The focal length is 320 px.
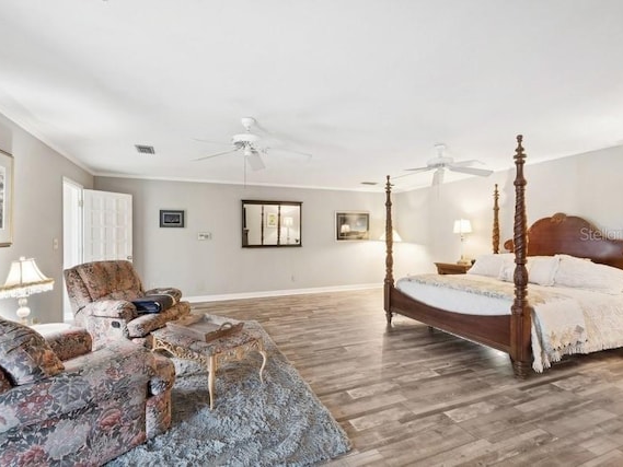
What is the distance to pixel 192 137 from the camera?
3529mm

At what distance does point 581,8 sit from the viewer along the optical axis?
159 centimetres

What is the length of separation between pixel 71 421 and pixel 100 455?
0.27 meters

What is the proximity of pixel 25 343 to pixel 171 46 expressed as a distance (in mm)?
1755

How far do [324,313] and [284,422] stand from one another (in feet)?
10.2

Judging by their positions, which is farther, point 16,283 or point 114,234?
point 114,234

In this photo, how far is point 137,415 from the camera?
1.87 metres

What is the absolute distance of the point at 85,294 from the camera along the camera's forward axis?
328 cm

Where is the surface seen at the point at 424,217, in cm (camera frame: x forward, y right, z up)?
(716, 248, 36)

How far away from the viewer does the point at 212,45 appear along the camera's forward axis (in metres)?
1.83

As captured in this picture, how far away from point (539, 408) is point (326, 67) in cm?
287

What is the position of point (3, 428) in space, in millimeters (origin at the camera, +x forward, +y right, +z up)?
(1445, -1417, -898)

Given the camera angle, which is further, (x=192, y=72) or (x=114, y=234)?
(x=114, y=234)

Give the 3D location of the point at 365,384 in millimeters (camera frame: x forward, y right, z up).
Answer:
(2782, 460, -1301)

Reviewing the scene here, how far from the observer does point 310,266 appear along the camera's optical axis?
706 cm

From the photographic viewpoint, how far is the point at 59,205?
3882 mm

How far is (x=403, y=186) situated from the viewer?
717cm

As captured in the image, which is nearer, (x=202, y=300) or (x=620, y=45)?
(x=620, y=45)

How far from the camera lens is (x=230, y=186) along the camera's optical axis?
6401mm

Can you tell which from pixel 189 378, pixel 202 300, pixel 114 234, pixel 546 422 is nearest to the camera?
pixel 546 422

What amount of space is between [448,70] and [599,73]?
3.46 ft

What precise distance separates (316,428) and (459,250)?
202 inches

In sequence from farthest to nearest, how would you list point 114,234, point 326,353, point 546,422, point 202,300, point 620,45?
point 202,300, point 114,234, point 326,353, point 546,422, point 620,45
